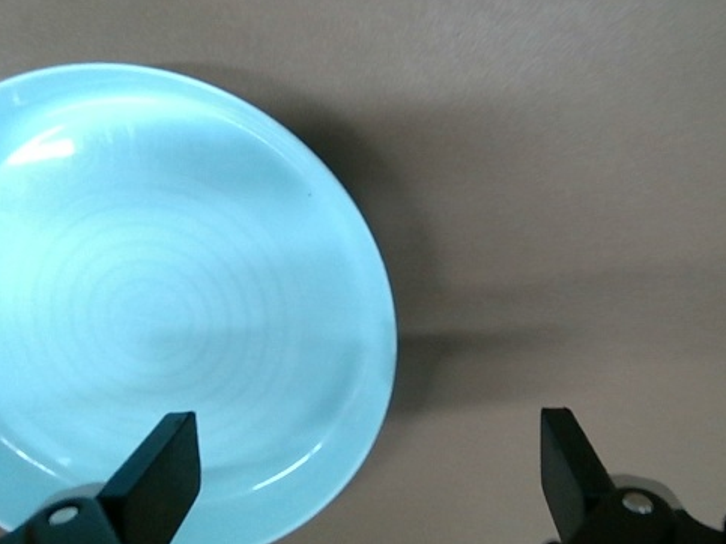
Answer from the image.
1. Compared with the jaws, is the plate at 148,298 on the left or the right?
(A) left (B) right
A
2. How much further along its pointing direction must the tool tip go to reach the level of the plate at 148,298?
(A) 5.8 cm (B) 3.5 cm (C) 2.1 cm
A
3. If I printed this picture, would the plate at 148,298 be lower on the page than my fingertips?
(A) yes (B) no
B
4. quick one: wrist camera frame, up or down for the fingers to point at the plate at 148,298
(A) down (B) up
B
